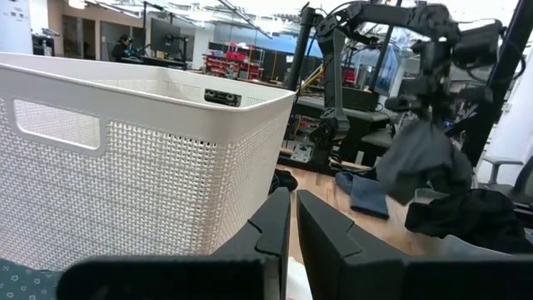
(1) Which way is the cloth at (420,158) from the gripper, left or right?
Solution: right
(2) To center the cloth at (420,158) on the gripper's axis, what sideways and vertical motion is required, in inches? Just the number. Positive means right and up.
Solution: 10.1, -4.6
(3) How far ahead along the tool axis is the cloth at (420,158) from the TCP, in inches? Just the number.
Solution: 13.5
